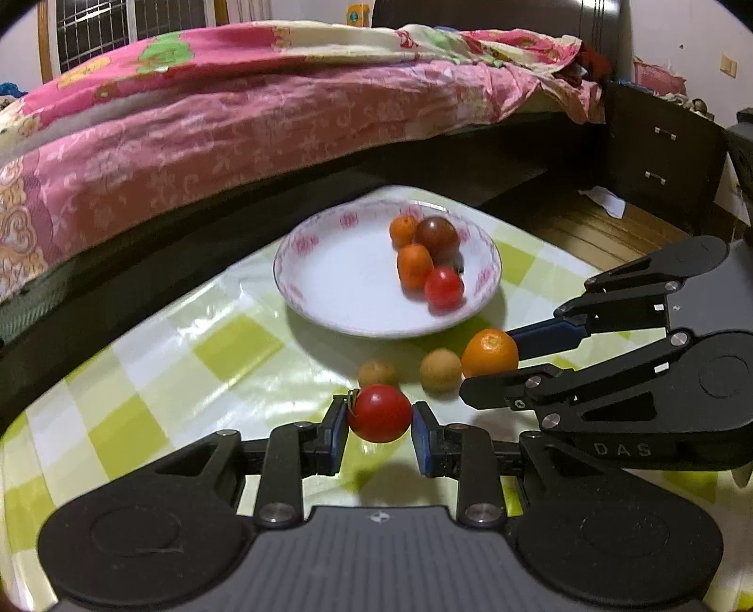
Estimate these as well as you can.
<question>Tell me the distance from the viewpoint to the white flowered plate. No need to be exact.</question>
<answer>The depth is 29 centimeters.</answer>
<question>How wide is the red tomato at (444, 288) where the fingers would close on it? No need to be exact.</question>
<answer>About 3 centimeters.</answer>
<question>Compute the norm of the vector from the dark tomato at (436, 233) to the red tomato at (444, 288). No need to be exact.</question>
<answer>Approximately 6 centimeters.</answer>
<question>Give an estimate of the distance between the pink quilt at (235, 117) and the white flowered plate at (339, 282). No need to be exact.</question>
<answer>roughly 19 centimeters</answer>
